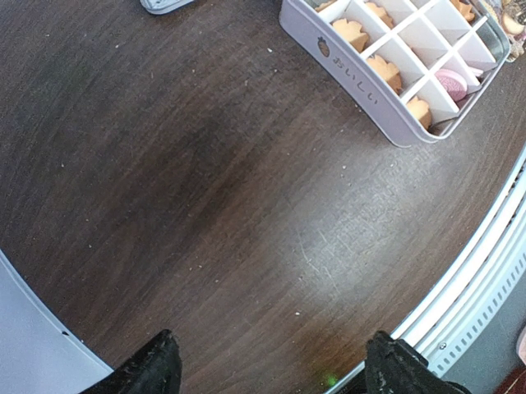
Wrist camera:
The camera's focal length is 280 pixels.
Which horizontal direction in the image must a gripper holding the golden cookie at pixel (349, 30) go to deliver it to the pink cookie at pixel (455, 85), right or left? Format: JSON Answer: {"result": "right"}
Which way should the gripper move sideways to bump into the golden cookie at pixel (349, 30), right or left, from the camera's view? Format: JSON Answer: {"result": "right"}
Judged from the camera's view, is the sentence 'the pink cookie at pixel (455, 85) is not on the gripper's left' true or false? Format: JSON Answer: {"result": "true"}
